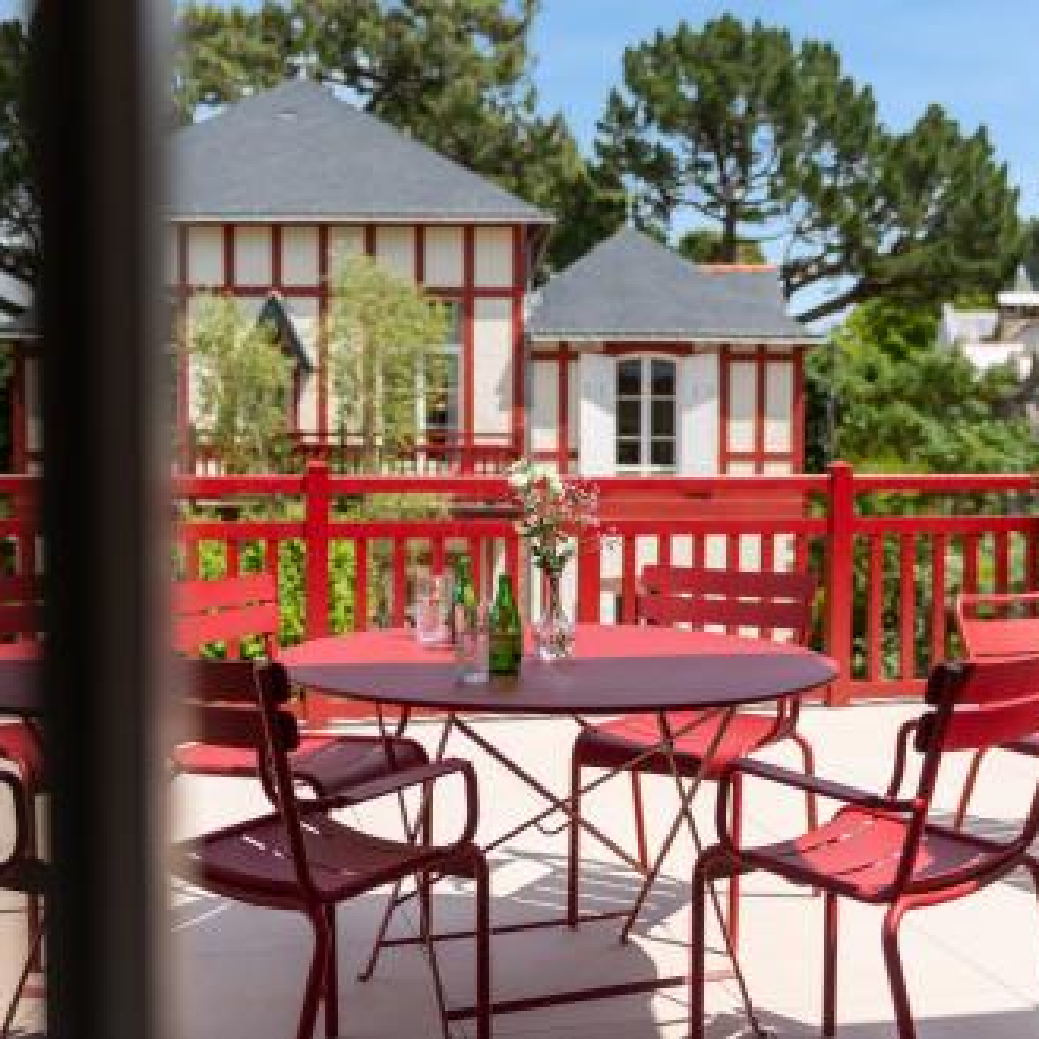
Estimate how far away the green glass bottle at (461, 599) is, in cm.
359.2
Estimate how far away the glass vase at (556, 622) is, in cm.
361.5
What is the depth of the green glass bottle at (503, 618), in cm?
330.3
